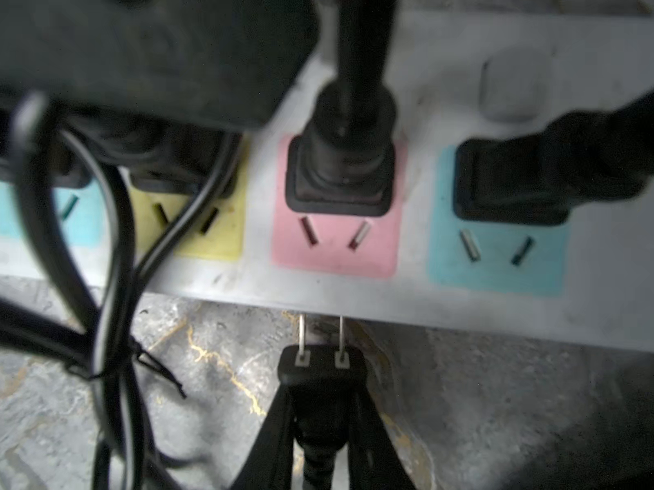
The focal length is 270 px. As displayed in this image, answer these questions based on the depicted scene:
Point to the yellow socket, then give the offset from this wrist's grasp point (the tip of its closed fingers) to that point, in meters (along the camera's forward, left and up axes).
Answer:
(216, 242), offset (-0.015, 0.036, 0.050)

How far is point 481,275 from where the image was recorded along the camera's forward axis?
7.7 cm

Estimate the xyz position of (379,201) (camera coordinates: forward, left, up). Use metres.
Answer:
(0.072, -0.014, 0.011)

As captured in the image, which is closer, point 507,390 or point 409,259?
point 409,259

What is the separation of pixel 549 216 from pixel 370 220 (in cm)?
4.7

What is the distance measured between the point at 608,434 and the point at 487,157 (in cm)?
11.3

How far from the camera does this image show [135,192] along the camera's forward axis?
0.077 m

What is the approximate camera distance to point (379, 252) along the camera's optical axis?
0.077 metres

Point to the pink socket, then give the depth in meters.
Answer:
[334,258], 0.079 meters

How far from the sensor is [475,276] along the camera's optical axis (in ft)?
0.254

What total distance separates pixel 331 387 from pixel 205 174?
0.065 meters

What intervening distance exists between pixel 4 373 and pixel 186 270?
11.2 cm

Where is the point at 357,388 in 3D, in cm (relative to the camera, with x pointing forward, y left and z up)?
(8.2, -0.9, -3.9)

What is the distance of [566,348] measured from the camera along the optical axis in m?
0.103

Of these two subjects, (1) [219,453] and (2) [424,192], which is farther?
(1) [219,453]

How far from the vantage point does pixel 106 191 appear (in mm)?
66

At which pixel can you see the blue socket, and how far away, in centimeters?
[496, 276], 7.6 centimeters

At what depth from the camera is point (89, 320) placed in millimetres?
64

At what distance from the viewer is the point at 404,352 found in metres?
0.106
